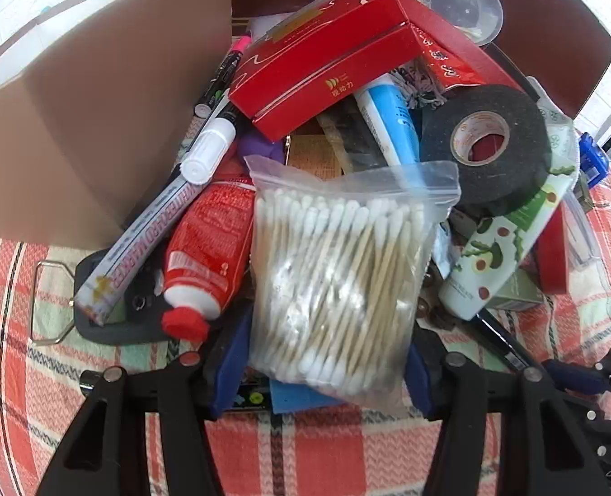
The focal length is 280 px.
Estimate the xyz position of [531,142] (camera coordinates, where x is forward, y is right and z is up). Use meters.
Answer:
(0.089, 0.104, 0.048)

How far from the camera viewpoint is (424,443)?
0.342 feet

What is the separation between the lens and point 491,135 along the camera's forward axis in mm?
116

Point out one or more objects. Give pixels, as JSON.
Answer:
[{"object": "cardboard box", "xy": [75, 120]}]

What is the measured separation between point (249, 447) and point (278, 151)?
15.4 cm

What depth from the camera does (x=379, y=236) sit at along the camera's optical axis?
0.088 m

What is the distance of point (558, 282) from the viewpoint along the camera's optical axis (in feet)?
0.383

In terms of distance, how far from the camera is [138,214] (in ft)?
0.405

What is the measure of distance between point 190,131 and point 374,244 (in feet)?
0.534

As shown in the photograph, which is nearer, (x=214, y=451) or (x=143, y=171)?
(x=214, y=451)

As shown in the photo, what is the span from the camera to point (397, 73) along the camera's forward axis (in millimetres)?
149

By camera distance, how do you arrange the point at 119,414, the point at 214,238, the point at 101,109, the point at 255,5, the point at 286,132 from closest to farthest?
the point at 119,414, the point at 101,109, the point at 214,238, the point at 286,132, the point at 255,5

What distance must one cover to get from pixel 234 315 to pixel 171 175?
92 millimetres

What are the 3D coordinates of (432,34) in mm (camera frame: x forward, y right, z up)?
(131, 84, 145)

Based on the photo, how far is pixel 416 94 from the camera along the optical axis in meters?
0.147

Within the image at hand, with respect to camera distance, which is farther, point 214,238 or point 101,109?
point 214,238

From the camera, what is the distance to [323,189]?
0.098m

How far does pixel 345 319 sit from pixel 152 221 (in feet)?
0.295
